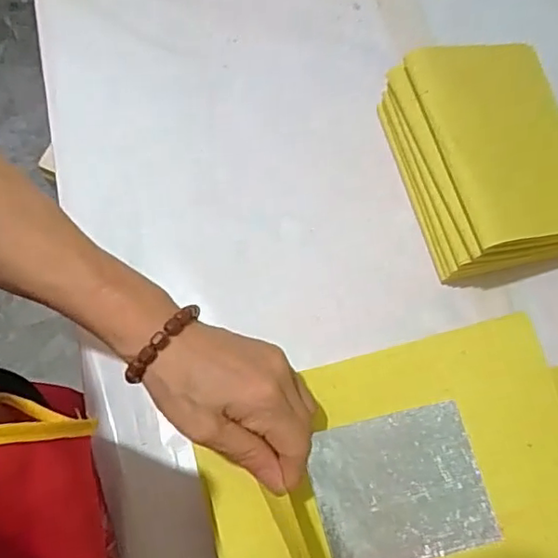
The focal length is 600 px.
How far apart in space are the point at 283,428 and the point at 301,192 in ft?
0.795

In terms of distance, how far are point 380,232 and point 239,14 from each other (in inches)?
9.54

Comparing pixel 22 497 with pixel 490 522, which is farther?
pixel 490 522

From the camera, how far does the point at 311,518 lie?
360mm

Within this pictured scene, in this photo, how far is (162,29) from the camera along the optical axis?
1.763 ft

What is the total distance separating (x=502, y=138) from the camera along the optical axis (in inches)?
17.46

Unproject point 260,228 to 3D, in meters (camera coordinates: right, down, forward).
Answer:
(-0.015, -0.041, 0.485)

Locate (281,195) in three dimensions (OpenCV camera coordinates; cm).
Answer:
(0.2, -6.8, 49.4)

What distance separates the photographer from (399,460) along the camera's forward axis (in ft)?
1.245

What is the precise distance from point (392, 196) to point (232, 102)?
161 millimetres

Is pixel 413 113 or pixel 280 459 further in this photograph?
pixel 413 113

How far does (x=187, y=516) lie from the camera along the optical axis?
404 mm

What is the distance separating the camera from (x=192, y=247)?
477 mm

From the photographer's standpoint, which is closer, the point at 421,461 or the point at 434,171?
the point at 421,461

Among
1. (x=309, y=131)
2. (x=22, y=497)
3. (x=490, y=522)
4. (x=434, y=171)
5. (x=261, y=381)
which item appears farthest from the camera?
(x=309, y=131)

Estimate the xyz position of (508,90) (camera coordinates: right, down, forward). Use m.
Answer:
(0.171, -0.140, 0.457)

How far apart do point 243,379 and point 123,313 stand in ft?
0.240

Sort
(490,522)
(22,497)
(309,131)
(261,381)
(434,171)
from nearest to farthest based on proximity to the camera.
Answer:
(22,497) < (261,381) < (490,522) < (434,171) < (309,131)

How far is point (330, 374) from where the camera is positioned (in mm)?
394

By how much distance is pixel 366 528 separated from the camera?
14.35 inches

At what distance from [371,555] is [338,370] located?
4.45 inches

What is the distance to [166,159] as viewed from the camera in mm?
503

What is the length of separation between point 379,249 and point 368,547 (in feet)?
0.738
